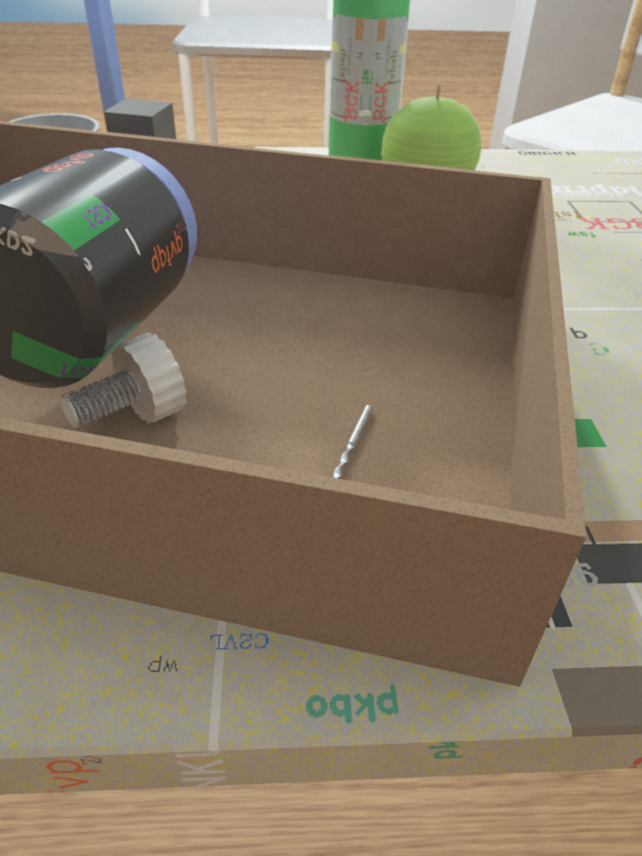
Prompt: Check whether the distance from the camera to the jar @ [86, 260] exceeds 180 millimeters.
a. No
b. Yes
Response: b. Yes

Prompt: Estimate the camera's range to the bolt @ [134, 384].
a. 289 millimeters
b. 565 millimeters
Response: a. 289 millimeters

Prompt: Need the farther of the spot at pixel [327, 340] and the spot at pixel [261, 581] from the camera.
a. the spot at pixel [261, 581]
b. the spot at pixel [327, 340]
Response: b. the spot at pixel [327, 340]

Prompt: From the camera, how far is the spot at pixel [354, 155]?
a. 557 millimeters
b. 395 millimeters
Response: a. 557 millimeters

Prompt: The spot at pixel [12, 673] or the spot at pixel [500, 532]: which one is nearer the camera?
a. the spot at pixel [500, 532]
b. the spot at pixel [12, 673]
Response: a. the spot at pixel [500, 532]

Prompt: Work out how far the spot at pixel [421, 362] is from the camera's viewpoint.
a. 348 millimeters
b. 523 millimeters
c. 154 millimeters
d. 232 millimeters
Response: a. 348 millimeters

